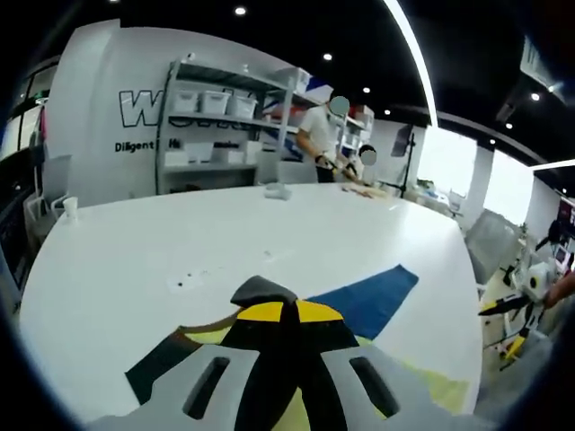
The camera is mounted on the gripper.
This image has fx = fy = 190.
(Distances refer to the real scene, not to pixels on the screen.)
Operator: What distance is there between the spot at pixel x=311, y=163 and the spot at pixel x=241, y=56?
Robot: 2176mm
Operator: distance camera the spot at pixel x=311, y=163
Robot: 1542mm
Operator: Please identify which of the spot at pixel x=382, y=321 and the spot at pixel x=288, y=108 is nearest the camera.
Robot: the spot at pixel x=382, y=321
